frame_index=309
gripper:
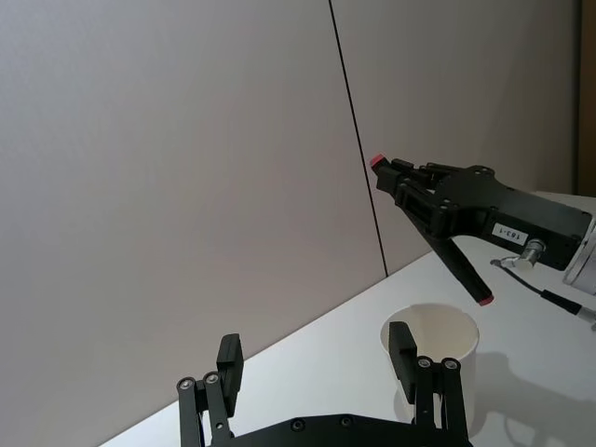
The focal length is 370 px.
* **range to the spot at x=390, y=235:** 62.1cm
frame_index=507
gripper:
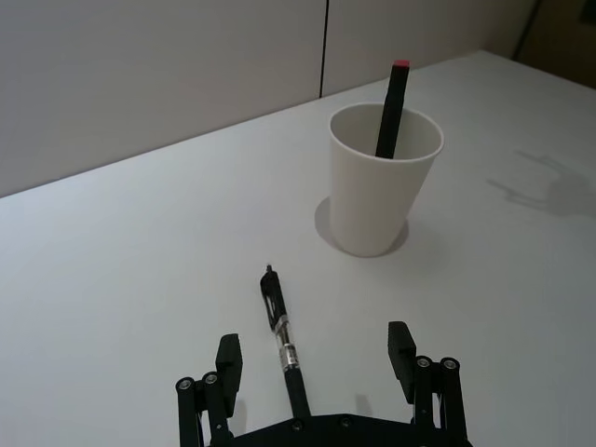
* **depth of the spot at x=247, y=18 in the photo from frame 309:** 43.7cm
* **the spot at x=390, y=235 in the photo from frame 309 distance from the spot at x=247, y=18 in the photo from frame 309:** 39.1cm
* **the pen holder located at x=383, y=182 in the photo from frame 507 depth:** 28.9cm
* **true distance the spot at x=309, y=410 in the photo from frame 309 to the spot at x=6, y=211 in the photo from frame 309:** 38.6cm
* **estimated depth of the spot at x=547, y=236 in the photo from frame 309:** 23.8cm
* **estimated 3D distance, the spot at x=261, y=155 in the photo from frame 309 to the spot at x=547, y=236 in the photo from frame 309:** 33.5cm
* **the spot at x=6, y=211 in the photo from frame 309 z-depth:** 36.1cm
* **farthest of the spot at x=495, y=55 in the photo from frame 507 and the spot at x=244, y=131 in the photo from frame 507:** The spot at x=495, y=55 in the photo from frame 507
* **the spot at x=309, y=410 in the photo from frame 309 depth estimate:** 42.5cm
